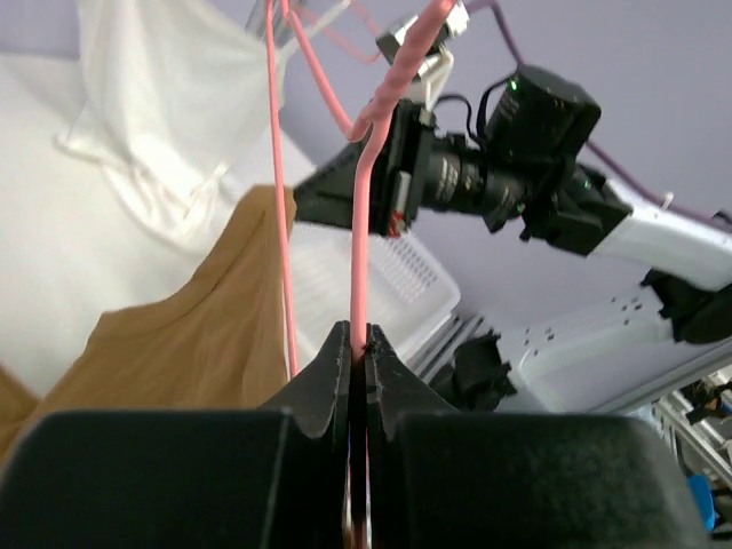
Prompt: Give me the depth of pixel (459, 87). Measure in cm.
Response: 81.6 cm.

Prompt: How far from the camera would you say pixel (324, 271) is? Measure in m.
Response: 0.718 m.

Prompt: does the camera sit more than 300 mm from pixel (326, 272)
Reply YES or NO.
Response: YES.

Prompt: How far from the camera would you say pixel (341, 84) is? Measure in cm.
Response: 93.1 cm.

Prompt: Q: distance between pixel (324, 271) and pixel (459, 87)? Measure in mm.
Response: 427 mm.

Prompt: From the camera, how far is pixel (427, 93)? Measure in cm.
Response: 31.6 cm.

